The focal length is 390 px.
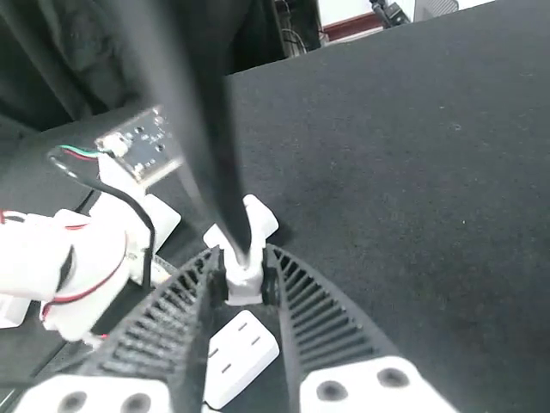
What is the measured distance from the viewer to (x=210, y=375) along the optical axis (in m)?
0.212

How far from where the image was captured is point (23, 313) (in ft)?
0.970

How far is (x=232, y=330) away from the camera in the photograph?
0.224m

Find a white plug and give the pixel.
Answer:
(254,215)

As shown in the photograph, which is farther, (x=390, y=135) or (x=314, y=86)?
(x=314, y=86)

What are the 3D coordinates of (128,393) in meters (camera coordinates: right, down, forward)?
(-0.026, 0.035, 0.072)

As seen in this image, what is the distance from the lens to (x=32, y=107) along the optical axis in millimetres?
489

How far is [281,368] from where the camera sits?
223mm

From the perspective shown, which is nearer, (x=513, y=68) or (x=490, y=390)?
(x=490, y=390)

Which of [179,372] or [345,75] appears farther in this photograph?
[345,75]

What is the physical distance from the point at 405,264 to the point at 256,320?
0.318 feet

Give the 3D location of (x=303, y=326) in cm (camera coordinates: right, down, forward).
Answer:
(0.8, 3.0, 9.3)

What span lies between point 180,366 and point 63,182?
362 mm

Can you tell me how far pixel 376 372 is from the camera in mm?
78

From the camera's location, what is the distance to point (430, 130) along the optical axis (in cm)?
30.0

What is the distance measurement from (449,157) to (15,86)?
48.3cm

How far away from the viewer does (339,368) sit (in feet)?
0.258

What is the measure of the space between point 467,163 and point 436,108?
0.199 ft
